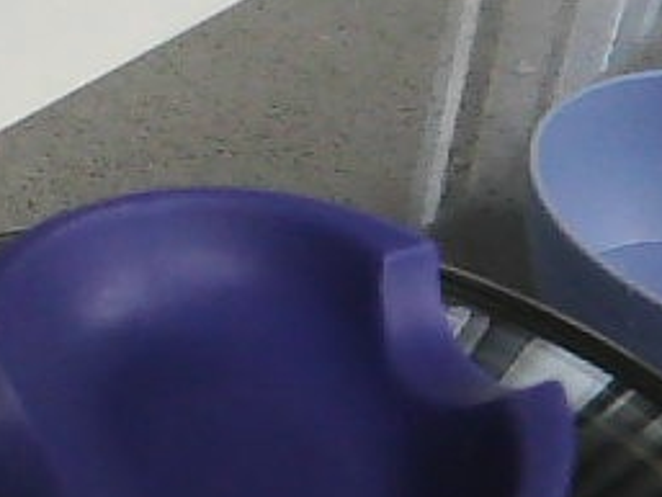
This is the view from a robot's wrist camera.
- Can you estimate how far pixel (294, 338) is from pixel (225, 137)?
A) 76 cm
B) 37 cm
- B
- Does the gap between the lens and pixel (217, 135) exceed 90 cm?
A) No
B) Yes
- A
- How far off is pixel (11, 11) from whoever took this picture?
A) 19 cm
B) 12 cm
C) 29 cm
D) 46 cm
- D
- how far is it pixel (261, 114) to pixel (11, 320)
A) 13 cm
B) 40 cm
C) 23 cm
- B
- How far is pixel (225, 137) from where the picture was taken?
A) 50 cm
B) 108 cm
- A
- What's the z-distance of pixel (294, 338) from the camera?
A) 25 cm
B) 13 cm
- B
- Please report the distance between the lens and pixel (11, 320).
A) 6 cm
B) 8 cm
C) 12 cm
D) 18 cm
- C
